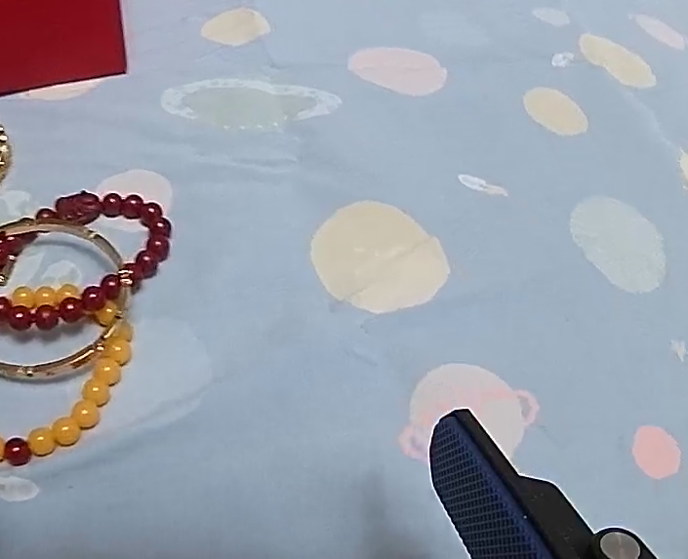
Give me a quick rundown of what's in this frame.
Some beaded and gold-toned bracelets lie at the left on a light blue cloth with a planet-like print, with part of a red item in the top left corner and a gripper finger at the bottom right.

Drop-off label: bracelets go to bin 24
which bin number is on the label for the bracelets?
The label says bin 24.

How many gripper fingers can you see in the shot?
Just one gripper finger is visible.

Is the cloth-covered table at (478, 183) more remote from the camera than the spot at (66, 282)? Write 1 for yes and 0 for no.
1

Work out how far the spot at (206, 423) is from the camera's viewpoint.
Approximately 15.8cm.

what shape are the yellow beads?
Round, like little balls

